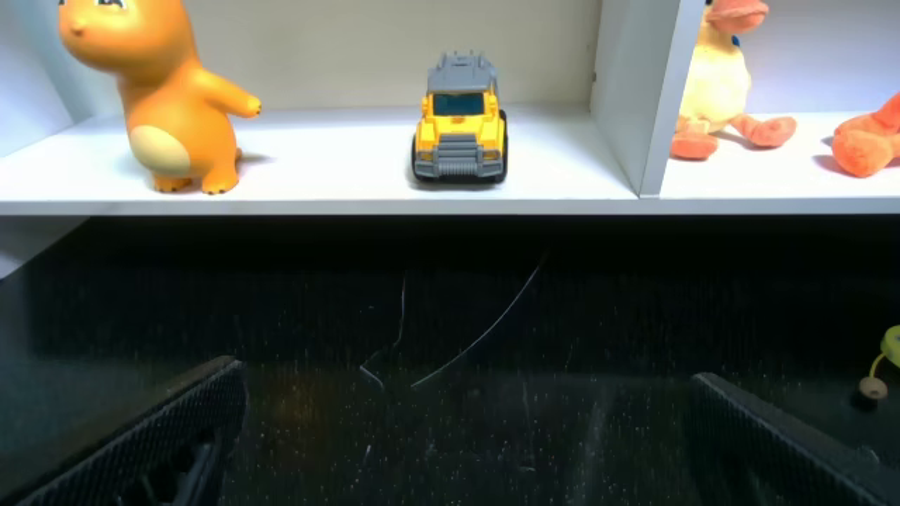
Query: What's the actual width across the yellow truck? Give it in mm.
Result: 54 mm or so.
Query: From this vantage point, how far off is the yellow truck? Give it in mm.
Result: 277 mm, roughly.
